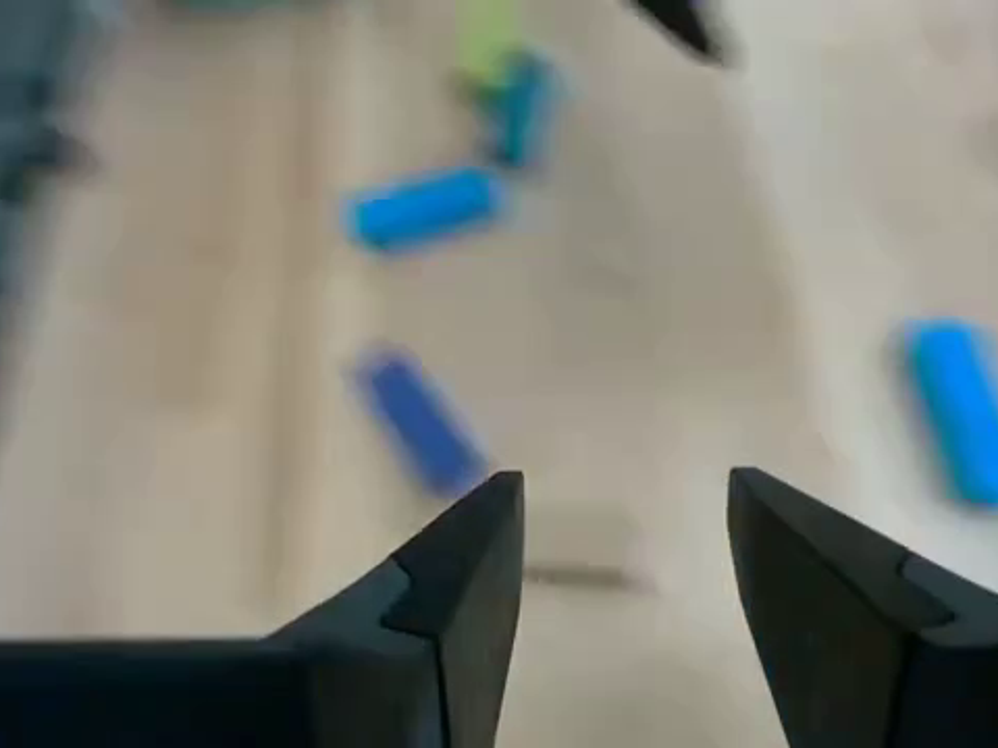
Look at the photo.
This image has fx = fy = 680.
Suppose a straight sweep across the picture passes the yellow-green bar and then the blue block near x=974, y=416. Does it end on the right or left side? Right.
Would a rightward sideways sweep of the gripper, in the camera's view, be the direction that could clip the blue block near x=974, y=416? Yes.
Moving straight at a fixed speed, which of the yellow-green bar or the blue block near x=974, y=416 would take the camera more seconds to touch? The yellow-green bar.
With +z pointing forward from the camera, does the yellow-green bar have the lesser z coordinate compared with the blue block near x=974, y=416? No.
To open up the sideways distance to the yellow-green bar, should the arm shift right or left as seen by the wrist camera? Right.
In a top-to-bottom list of what's in the photo, would the yellow-green bar be placed after the blue block near x=974, y=416? No.
